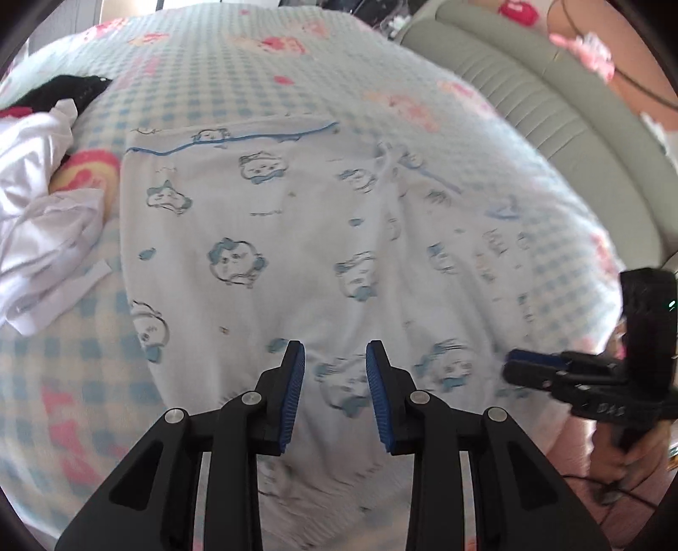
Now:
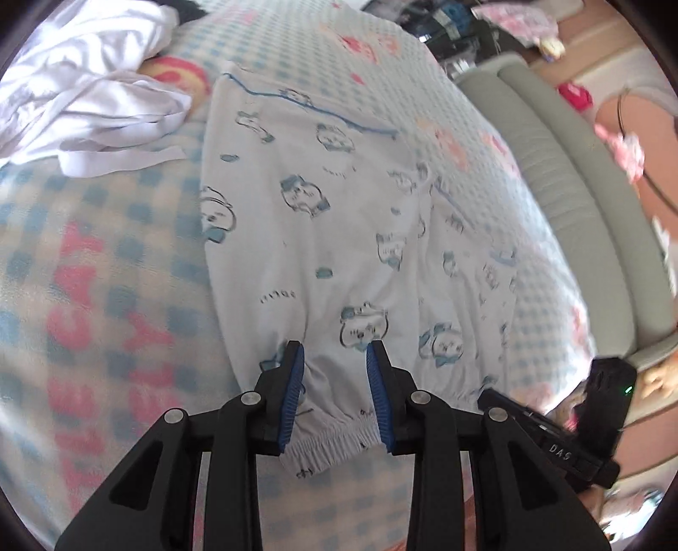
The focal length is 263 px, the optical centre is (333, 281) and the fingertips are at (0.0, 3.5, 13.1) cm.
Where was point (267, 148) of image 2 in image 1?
[186, 217]
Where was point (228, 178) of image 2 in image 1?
[151, 279]
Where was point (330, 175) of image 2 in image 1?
[262, 218]
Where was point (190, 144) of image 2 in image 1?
[112, 251]
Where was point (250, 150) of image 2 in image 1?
[166, 234]
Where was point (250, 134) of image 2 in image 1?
[162, 213]
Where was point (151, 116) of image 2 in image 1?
[69, 240]
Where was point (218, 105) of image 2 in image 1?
[127, 192]
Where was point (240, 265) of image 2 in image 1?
[184, 378]
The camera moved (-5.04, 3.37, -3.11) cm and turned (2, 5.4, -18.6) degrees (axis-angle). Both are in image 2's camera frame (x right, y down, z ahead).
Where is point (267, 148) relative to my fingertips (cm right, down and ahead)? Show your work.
Same point in image 1: (186, 217)
Lens distortion: too large to triangulate
Estimated depth ≈ 17.7 cm
Right of the camera ≈ -5.0 cm
Down from the camera ≈ -10.1 cm
From the fingertips = (right, down, depth) - fingertips = (-5.0, -10.1, 17.7) - (0.0, 3.5, 13.1) = (-5.0, -13.6, 4.6) cm
Between the fingers? no
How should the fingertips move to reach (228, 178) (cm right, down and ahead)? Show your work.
Same point in image 1: (151, 279)
Lens distortion: too large to triangulate
Estimated depth ≈ 15.0 cm
Right of the camera ≈ -6.7 cm
Down from the camera ≈ -6.6 cm
From the fingertips = (right, down, depth) - fingertips = (-6.7, -6.6, 15.0) - (0.0, 3.5, 13.1) = (-6.7, -10.1, 1.9) cm
Between the fingers? no
